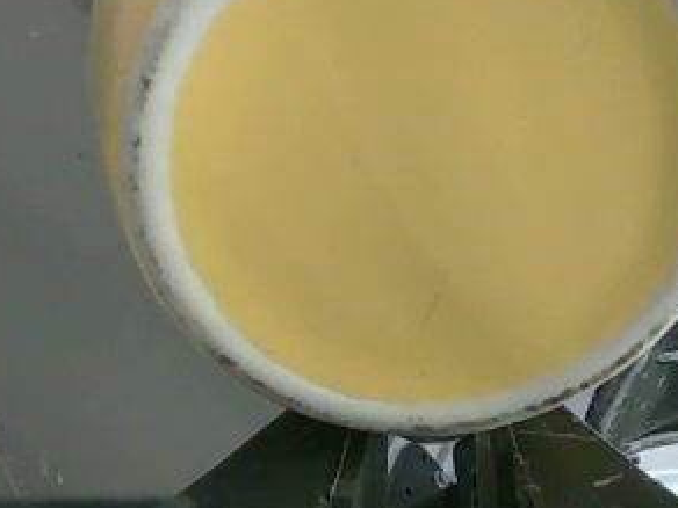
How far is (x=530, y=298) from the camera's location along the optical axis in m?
0.083

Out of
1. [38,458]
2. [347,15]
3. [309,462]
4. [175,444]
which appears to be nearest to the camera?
[347,15]

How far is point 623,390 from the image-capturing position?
0.731ft

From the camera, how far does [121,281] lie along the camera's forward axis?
57.2 cm

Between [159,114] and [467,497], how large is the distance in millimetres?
505

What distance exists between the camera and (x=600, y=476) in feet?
0.271

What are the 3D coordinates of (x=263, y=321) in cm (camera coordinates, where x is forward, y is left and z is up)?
(8.4, 0.7, -0.6)

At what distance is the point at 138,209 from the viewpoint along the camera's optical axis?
0.078m

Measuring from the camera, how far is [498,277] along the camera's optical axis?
82 mm

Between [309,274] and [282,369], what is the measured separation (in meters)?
0.010

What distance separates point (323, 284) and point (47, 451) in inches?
16.88

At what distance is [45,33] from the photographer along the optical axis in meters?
0.641

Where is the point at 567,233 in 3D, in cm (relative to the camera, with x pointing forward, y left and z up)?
(7.9, -2.0, 0.2)

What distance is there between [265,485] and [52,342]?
17.83 inches

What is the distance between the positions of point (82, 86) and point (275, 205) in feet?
1.954

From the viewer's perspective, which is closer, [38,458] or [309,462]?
[309,462]

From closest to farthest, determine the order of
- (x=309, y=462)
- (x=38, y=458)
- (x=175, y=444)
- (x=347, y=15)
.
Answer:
(x=347, y=15)
(x=309, y=462)
(x=38, y=458)
(x=175, y=444)

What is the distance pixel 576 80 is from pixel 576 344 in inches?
1.05

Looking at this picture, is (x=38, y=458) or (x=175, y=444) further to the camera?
(x=175, y=444)

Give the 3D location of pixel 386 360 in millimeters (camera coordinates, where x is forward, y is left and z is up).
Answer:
(87, -5, -10)

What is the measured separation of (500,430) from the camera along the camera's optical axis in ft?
0.317

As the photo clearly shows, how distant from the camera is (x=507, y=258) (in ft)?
0.265

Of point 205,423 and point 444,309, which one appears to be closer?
point 444,309
